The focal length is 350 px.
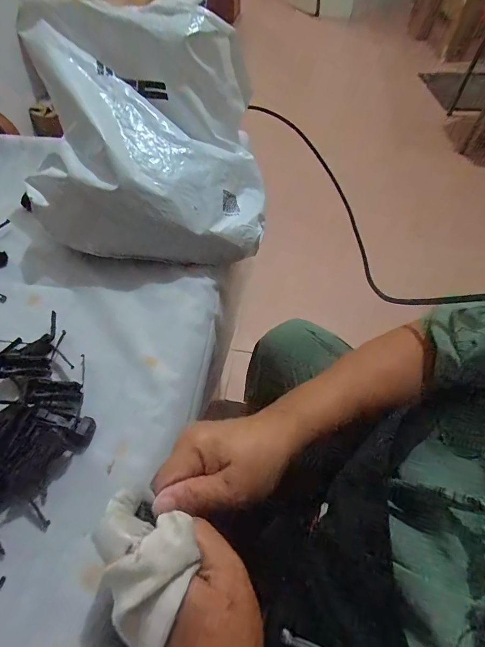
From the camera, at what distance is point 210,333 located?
398 millimetres

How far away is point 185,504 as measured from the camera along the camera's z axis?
0.233m

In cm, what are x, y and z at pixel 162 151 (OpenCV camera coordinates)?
(-9.2, -19.6, 37.8)

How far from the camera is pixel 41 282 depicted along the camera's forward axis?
0.410 m

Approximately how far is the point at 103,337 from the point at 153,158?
0.671 ft

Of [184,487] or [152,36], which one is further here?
[152,36]

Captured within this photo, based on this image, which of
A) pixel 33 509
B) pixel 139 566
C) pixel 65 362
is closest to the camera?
pixel 139 566

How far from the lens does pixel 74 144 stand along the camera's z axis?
0.365m

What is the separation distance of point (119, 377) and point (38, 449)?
0.088 meters

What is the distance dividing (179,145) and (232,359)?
26.80 inches

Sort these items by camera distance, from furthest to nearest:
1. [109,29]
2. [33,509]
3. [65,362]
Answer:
[109,29] > [65,362] > [33,509]

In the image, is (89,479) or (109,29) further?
(109,29)

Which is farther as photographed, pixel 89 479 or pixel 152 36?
pixel 152 36

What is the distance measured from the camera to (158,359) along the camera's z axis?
13.91 inches

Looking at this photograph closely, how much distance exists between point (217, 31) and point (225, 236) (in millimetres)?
253

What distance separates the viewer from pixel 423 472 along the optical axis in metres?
0.229

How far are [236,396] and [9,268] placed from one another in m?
0.641

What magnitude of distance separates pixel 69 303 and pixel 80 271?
2.09 inches

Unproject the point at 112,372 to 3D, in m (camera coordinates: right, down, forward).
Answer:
(-0.131, 0.047, 0.344)

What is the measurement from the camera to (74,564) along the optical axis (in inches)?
10.43

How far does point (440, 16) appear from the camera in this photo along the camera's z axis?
0.261 metres

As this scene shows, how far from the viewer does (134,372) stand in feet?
1.135

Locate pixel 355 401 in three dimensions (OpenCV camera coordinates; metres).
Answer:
(0.090, 0.062, 0.290)
